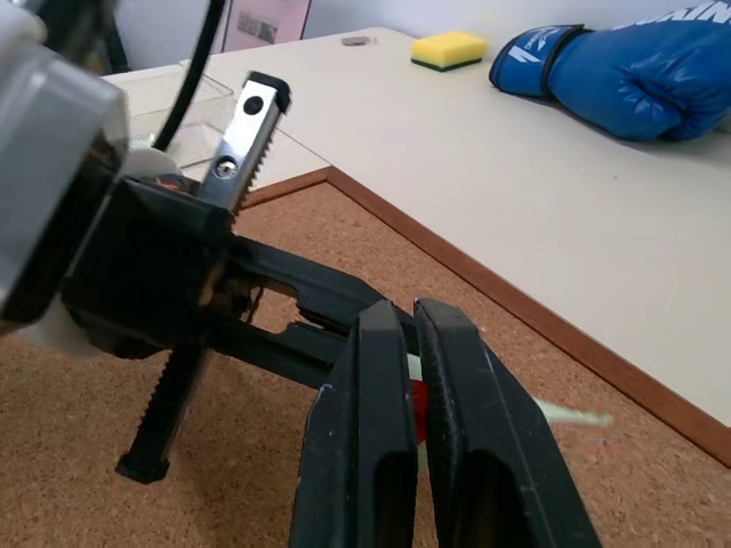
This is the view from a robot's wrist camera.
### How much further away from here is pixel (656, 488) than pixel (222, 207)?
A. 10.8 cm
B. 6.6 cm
B. 6.6 cm

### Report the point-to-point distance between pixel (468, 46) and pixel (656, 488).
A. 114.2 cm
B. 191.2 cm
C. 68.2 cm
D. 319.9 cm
C. 68.2 cm

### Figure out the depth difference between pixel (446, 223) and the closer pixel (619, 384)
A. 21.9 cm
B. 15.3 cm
B. 15.3 cm

